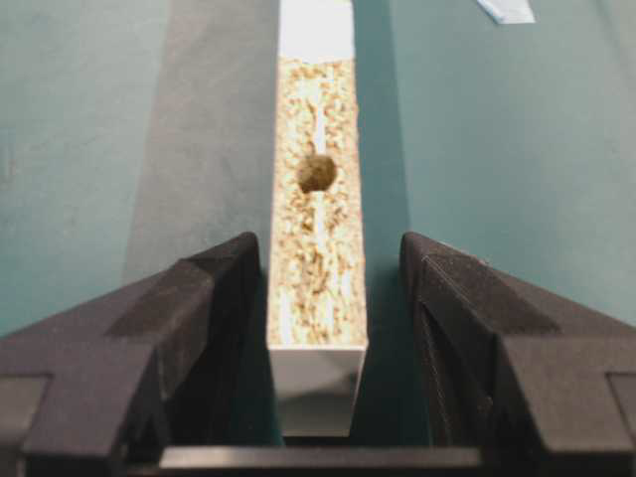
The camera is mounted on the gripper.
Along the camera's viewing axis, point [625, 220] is 7 inches out.
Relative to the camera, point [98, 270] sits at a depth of 7 inches.
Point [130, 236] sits 7 inches from the camera.
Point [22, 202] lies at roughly 6 inches from the camera.
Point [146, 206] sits 6 inches from the camera.
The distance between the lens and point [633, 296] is 6 inches.
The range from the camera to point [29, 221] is 6 inches.
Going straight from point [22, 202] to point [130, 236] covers 1 inch.
